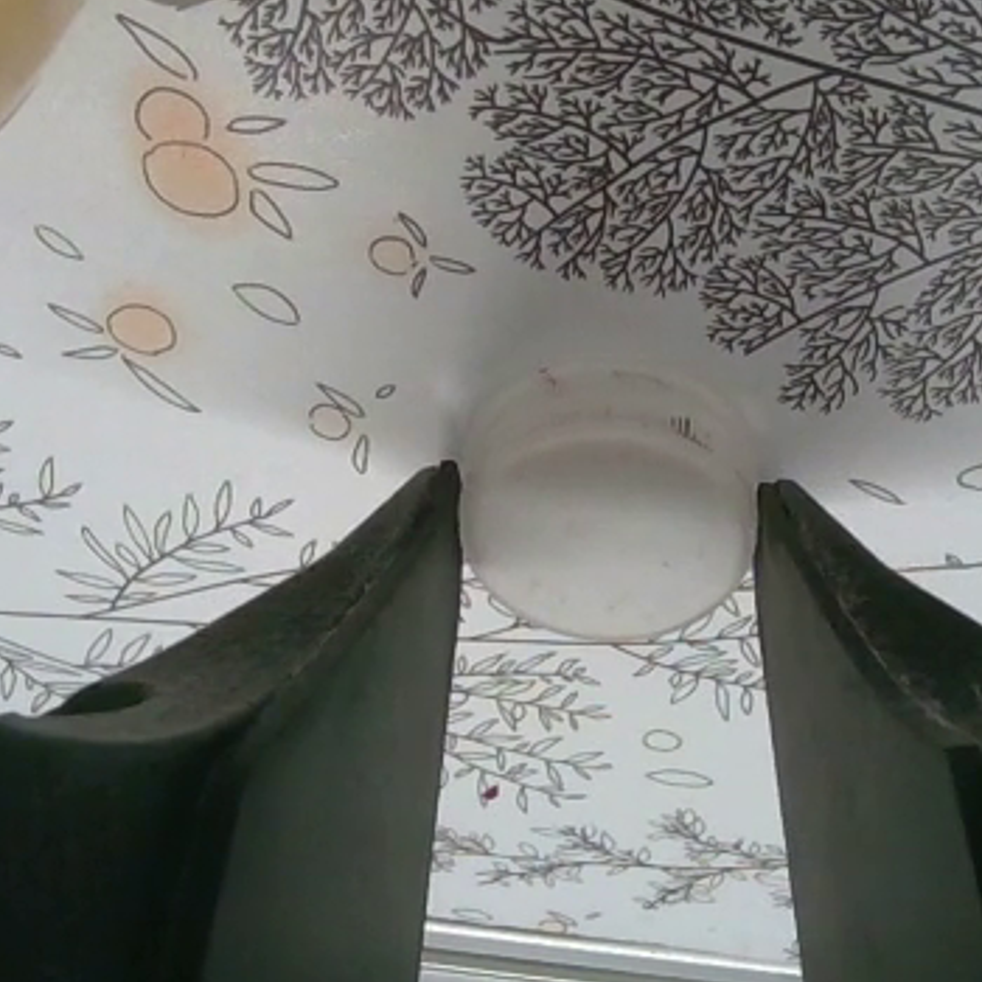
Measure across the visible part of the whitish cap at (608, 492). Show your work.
Real size: about 3.7 cm
Endpoints: (608, 366), (608, 641)
Apparent size = 641 - 366 = 275 px
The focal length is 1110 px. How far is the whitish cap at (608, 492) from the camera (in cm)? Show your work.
Distance from the camera = focal length * real size / apparent size = 1110 * 3.7 / 275 = 14.9 cm
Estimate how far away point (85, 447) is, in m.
0.15
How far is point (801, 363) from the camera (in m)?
0.14
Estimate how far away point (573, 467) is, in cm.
13.5
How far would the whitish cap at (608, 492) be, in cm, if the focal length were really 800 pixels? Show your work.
Distance from the camera = focal length * real size / apparent size = 800 * 3.7 / 275 = 10.8 cm
